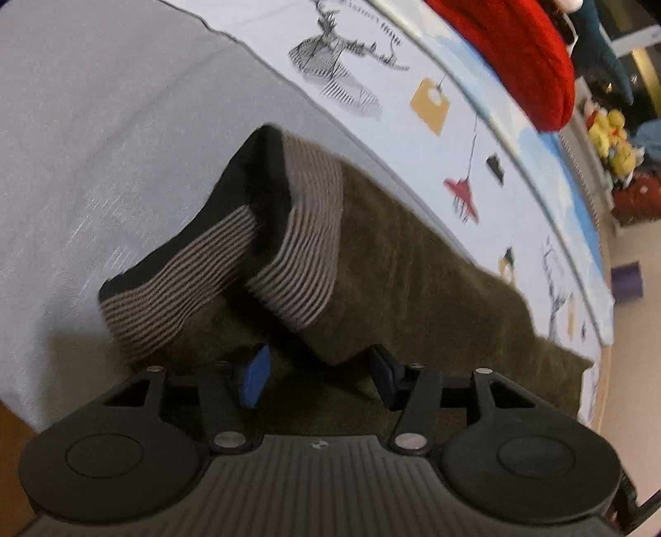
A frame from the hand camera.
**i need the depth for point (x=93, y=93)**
Its depth is about 15.3cm.

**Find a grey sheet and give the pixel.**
(x=103, y=124)

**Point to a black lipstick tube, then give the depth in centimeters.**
No black lipstick tube in view, so I can't say.

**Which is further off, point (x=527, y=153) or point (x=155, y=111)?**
It's point (x=527, y=153).

